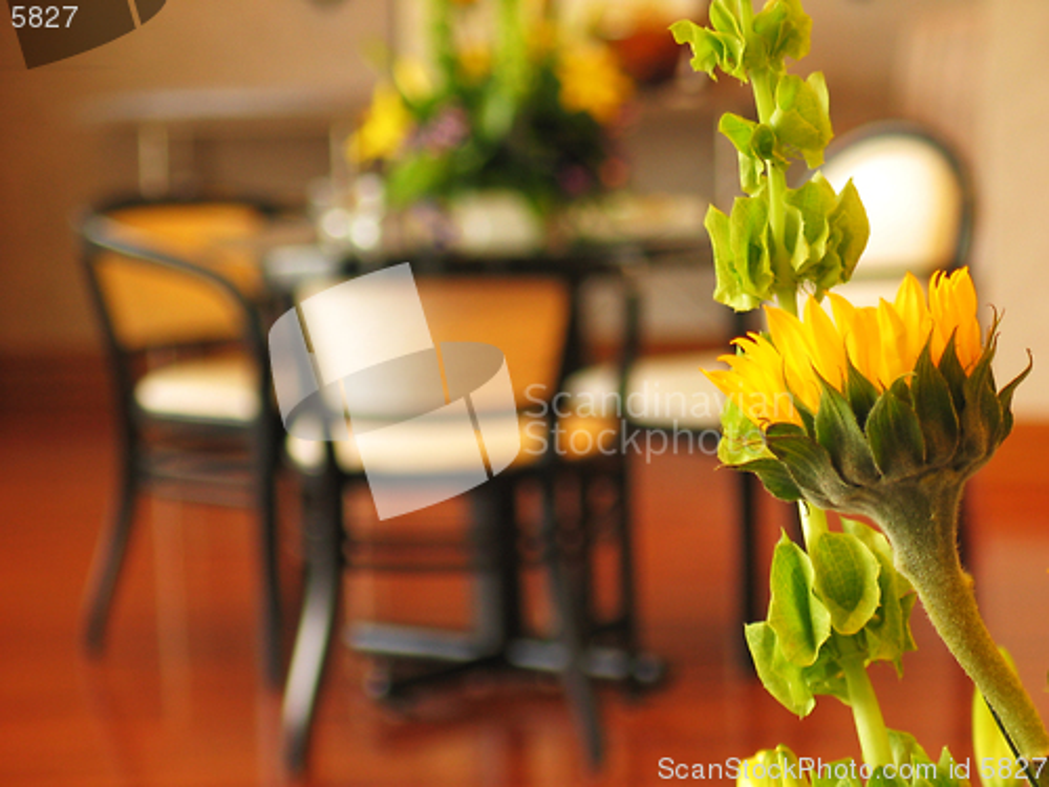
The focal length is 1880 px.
Tell me the actual length of the chair leg near (313, 620). No need to be exact.
around 44 cm
Compute the depth of the chair back near (485, 322) in camera coordinates. No need to be exact.
around 237 cm
Guess how far the chair leg near (313, 620) is from the lens. No need to be exact.
around 275 cm
